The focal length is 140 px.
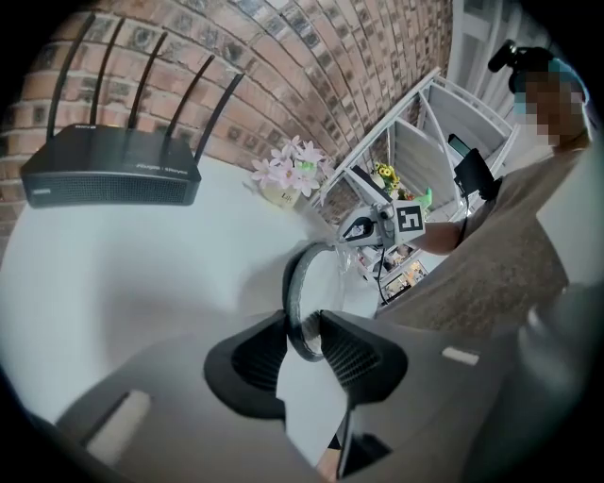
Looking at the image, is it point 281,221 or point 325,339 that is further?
point 281,221

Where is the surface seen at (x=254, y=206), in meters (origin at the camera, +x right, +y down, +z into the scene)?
(-0.109, -0.079, 0.322)

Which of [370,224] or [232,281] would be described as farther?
[370,224]

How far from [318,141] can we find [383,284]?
71.7 centimetres

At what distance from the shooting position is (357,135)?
24.86 inches

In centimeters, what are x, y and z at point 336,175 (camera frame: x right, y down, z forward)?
(19.6, -34.8, 72.6)

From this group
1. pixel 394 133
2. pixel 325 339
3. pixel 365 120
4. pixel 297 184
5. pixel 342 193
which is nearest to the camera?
pixel 325 339

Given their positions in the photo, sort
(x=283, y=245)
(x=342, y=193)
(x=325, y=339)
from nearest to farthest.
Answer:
(x=325, y=339)
(x=283, y=245)
(x=342, y=193)

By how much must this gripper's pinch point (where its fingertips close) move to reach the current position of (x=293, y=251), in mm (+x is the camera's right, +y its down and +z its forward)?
(-22, -28, 191)

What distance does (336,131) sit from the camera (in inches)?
21.45

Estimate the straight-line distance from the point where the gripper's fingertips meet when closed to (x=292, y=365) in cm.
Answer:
9.4

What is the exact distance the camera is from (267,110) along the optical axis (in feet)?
1.090

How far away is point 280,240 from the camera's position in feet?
0.978

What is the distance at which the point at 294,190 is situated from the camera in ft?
1.323

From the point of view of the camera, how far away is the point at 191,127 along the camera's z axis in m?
0.250

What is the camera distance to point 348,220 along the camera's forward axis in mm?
304

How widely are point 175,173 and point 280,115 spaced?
0.392 metres

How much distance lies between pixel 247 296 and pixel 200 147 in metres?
0.284

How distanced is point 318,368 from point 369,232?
274 millimetres

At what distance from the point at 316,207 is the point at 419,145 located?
78.1 cm

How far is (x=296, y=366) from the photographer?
0.434 feet

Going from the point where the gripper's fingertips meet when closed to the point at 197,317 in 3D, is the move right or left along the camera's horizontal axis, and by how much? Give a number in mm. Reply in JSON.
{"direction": "left", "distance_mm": 106}

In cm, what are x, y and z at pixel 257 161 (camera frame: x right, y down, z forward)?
(-10.1, -18.2, 30.1)

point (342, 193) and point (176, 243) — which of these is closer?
point (176, 243)

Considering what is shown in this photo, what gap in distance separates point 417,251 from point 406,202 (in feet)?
1.447

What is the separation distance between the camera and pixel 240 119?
311mm

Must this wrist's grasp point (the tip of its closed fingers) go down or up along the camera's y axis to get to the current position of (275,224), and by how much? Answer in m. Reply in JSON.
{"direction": "up", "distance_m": 0.090}
